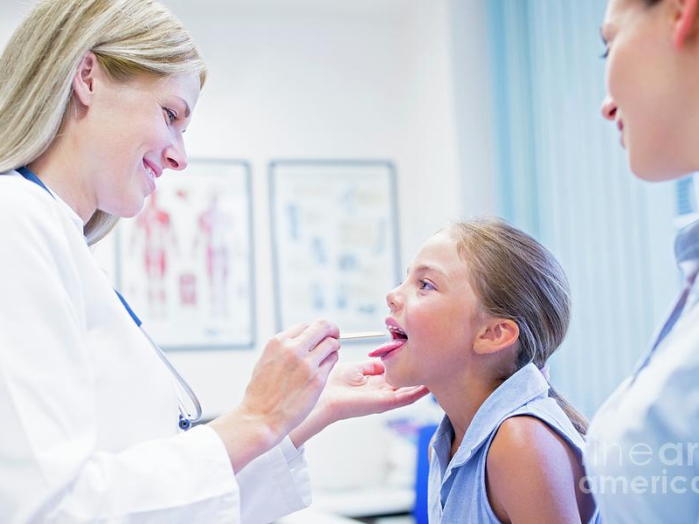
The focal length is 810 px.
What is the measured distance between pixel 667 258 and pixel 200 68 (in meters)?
2.15

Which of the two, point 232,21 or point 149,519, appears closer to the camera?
point 149,519

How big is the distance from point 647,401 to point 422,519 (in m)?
2.31

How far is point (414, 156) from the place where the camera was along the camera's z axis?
436 cm

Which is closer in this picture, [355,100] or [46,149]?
[46,149]

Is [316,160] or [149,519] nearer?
[149,519]

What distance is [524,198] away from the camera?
3784mm

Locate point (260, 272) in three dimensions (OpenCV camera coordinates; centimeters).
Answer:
(-45, 5, 411)

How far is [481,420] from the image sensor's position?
145 cm

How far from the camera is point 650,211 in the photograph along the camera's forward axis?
3.07m

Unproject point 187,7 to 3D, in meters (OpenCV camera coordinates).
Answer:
(-0.82, -1.29, 4.09)

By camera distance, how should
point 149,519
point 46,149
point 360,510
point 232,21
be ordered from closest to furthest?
point 149,519 < point 46,149 < point 360,510 < point 232,21

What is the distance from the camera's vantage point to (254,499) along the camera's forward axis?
1467mm

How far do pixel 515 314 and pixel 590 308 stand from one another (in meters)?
1.87

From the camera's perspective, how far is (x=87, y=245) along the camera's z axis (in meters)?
1.27

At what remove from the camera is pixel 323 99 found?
14.1 feet

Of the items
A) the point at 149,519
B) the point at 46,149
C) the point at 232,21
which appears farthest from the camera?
the point at 232,21

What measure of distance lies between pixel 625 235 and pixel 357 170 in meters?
1.57

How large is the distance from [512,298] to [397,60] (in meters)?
3.06

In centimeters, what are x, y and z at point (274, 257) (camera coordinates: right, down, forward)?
(-38, -2, 412)

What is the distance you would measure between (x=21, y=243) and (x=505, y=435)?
0.83 m

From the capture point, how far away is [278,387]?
1207 mm

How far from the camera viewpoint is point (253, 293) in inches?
160
